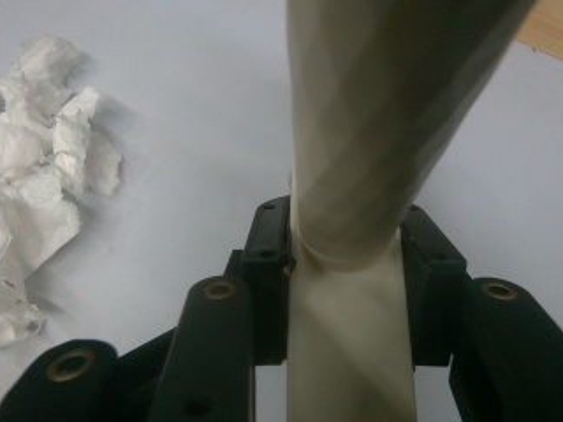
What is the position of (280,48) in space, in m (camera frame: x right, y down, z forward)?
(0.000, -0.101, 0.237)

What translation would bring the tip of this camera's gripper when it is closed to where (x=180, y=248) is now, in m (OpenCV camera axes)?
(-0.062, 0.012, 0.074)

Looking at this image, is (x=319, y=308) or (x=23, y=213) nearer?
(x=319, y=308)

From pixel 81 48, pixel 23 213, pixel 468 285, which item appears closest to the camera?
pixel 468 285

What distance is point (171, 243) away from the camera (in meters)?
0.187

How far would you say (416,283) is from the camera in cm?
7.9

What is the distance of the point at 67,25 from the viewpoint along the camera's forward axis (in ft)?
0.795

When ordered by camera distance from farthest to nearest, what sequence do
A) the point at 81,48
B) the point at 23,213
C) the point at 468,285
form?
the point at 81,48, the point at 23,213, the point at 468,285

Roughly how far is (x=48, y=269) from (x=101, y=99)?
0.324 feet

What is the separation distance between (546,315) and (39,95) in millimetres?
235

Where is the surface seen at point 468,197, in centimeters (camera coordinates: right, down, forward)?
(9.9, -0.7, 19.7)

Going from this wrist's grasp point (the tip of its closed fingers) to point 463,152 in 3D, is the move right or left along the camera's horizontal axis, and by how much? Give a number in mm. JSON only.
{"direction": "right", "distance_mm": 88}

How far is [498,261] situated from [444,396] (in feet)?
0.232

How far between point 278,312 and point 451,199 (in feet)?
0.491

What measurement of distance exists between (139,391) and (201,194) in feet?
0.459

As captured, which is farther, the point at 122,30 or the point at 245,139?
the point at 122,30

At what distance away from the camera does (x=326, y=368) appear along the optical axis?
2.92 inches

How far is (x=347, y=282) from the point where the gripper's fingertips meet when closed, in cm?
3.1

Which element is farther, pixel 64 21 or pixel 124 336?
pixel 64 21

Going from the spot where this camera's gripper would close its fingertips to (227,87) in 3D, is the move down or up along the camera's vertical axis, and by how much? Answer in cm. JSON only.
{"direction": "up", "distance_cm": 7.9}

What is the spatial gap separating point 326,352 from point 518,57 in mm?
249

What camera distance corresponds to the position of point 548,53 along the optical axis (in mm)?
262

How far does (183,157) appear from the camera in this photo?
205mm

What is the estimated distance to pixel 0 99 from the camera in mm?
197

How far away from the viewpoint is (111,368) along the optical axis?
0.059 m

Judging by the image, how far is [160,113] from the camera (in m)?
0.216

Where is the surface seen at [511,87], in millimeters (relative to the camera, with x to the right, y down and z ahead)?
(141, -76, 226)
